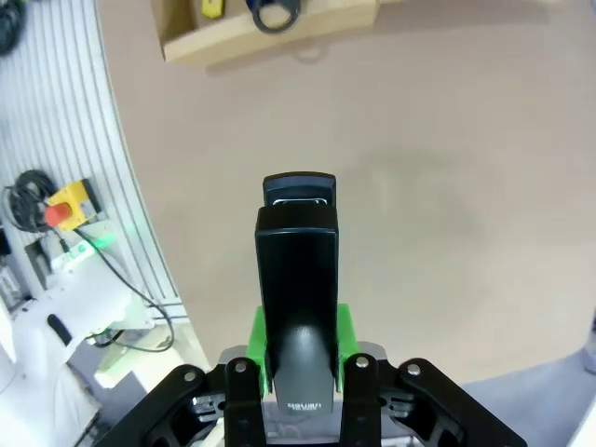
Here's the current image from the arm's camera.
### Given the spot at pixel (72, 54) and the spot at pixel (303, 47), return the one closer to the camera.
the spot at pixel (303, 47)

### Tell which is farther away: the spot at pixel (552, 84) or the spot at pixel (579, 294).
the spot at pixel (579, 294)

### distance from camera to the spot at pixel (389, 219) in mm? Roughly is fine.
353 mm

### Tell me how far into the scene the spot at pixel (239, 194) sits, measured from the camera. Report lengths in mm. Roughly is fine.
369 mm

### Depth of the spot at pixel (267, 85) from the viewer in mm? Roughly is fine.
322 mm

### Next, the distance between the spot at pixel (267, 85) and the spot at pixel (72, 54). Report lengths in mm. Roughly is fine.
444 mm

